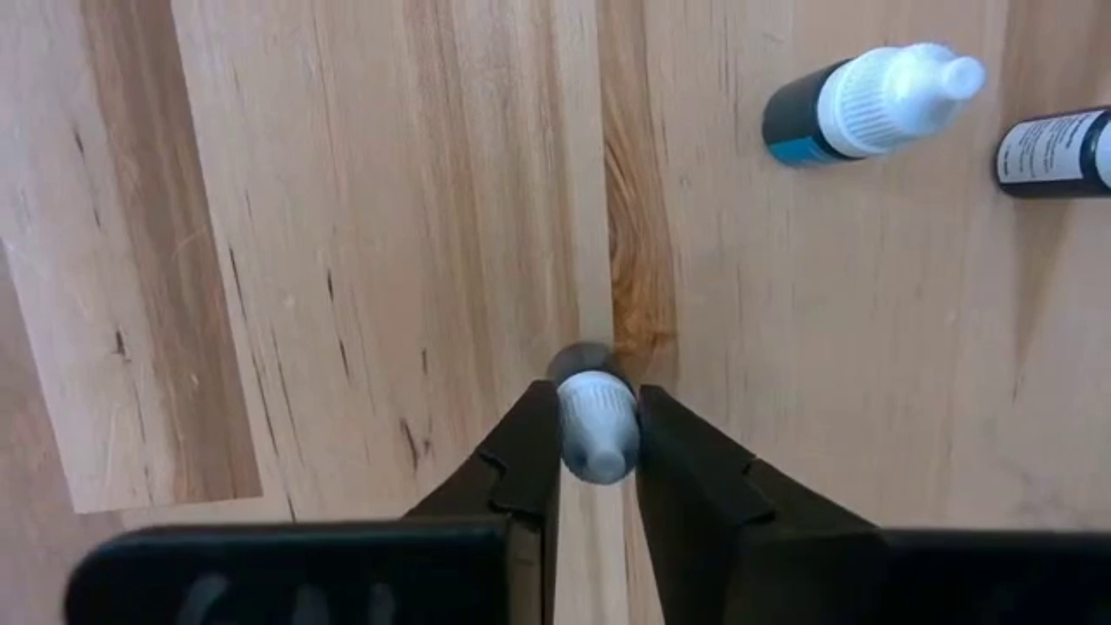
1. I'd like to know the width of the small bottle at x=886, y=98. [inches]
0.7 inches
